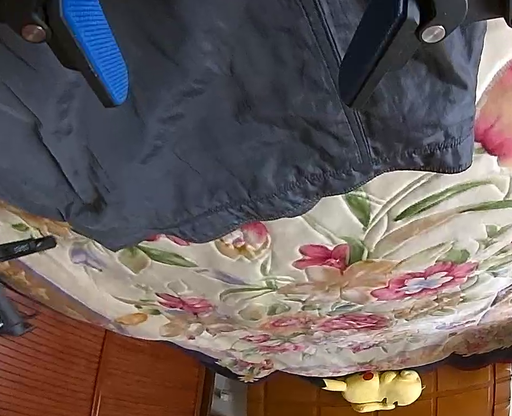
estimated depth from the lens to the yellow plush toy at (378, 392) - 1320mm.
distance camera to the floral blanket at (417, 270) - 527mm.
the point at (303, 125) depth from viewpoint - 236mm.
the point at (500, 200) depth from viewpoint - 344mm.
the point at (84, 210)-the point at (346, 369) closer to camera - The point at (84, 210).
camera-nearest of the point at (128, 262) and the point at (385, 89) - The point at (385, 89).
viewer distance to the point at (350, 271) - 543mm.
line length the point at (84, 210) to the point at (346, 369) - 1374mm.
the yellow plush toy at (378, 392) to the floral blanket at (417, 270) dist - 1126mm.
